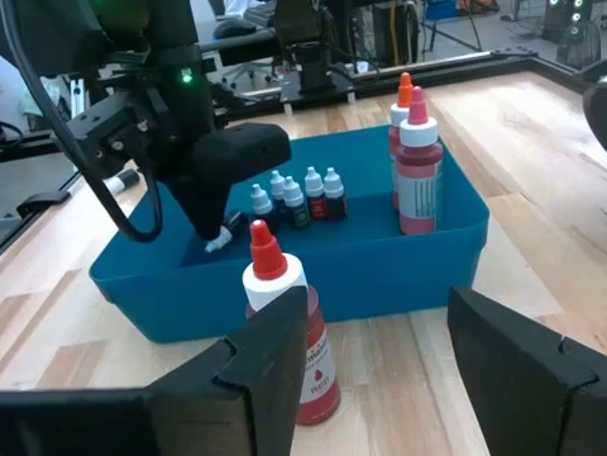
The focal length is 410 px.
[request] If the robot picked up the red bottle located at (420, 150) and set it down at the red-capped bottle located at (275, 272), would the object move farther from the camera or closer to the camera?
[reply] closer
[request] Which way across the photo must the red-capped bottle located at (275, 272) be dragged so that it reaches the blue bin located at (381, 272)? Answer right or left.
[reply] right
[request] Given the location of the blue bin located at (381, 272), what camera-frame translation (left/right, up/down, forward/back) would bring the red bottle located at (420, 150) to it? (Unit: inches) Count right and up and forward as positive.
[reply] (-1.3, -3.3, -1.9)
